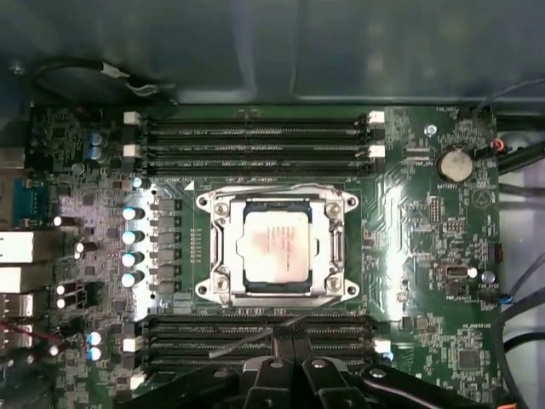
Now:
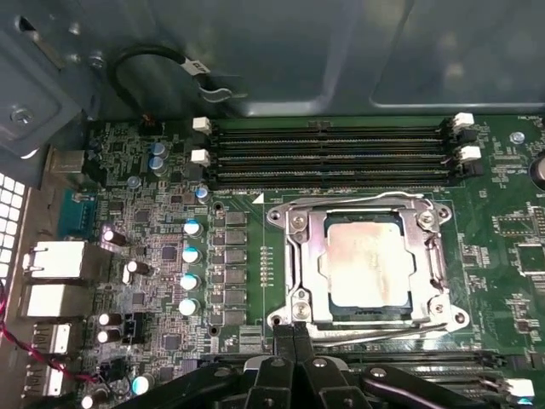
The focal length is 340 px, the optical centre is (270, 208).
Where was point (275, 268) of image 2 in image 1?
[202, 247]
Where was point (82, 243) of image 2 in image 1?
[31, 233]
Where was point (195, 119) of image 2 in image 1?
[125, 113]
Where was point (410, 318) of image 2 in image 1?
[309, 290]
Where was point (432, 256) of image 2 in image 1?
[334, 240]
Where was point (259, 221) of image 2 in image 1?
[189, 206]
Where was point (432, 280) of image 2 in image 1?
[331, 261]
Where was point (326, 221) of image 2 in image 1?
[245, 209]
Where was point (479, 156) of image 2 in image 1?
[383, 155]
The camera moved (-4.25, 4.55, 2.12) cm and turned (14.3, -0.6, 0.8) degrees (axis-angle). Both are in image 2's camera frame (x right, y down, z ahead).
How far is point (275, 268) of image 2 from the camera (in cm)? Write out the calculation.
Match in image 1: (202, 247)
Lens distortion: small
Without the rotation = (202, 247) rotated by (-14.3, 0.6, -0.8) degrees = (203, 338)
Shift in x = 203 - 275 = -72 px
Pixels from centre = 203 - 270 = -67 px
Depth = (focal length · move right - pixels from centre · move ahead) / shift = (340 · (-4.25) - (-67) · 2.12) / (-72) = (-1445 - (-142.04)) / (-72) = -1302.96 / (-72) = 18.1 cm
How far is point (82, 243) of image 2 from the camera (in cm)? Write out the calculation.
Match in image 1: (31, 233)
Lens distortion: small
Without the rotation = (31, 233) rotated by (-14.3, 0.6, -0.8) degrees = (25, 325)
Shift in y = 325 - 243 = 82 px
Pixels from centre = 325 - 208 = 117 px
Depth = (focal length · move down - pixels from centre · move ahead) / shift = (340 · 4.55 - 117 · 2.12) / 82 = (1547 - 248.04) / 82 = 1298.96 / 82 = 15.8 cm
